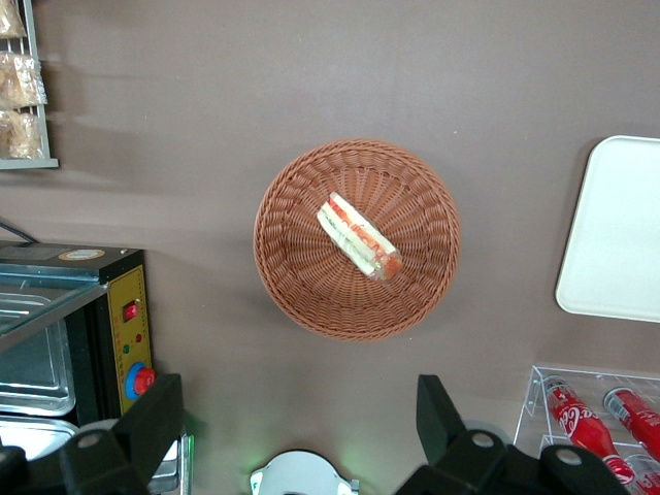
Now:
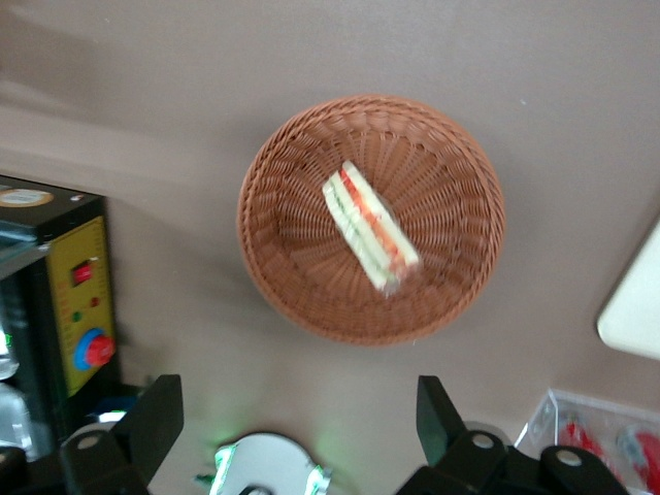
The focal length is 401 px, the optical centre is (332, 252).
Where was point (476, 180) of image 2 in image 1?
[431, 191]
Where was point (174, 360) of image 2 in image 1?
[206, 389]
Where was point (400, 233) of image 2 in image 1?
[379, 234]
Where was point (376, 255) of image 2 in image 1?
[364, 251]
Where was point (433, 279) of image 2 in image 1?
[415, 278]
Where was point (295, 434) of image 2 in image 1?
[320, 449]
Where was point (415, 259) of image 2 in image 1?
[392, 249]
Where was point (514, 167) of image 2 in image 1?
[459, 180]
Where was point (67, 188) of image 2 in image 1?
[114, 247]
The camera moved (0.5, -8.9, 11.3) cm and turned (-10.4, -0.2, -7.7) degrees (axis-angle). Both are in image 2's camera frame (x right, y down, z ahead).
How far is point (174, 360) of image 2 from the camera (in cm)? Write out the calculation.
Same point in image 1: (206, 389)
Lens distortion: small
With the camera's turn undone = (206, 389) rotated by (10.4, 0.2, 7.7) degrees = (201, 295)
Disparity in y = 295 - 360 = -65 px
Pixels from centre = 295 - 252 = 43 px
Depth = (focal length * move down - pixels from centre * move ahead) / disparity = (401 * (-8.9) - 43 * 11.3) / (-65) = (-3568.9 - 485.9) / (-65) = -4054.8 / (-65) = 62.4 cm
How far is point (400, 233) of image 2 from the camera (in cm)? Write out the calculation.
Same point in image 1: (379, 234)
Lens distortion: small
With the camera's turn undone = (379, 234) rotated by (10.4, 0.2, 7.7) degrees = (389, 167)
Disparity in y = 167 - 233 = -66 px
Pixels from centre = 167 - 252 = -85 px
Depth = (focal length * move down - pixels from centre * move ahead) / disparity = (401 * (-8.9) - (-85) * 11.3) / (-66) = (-3568.9 - (-960.5)) / (-66) = -2608.4 / (-66) = 39.5 cm
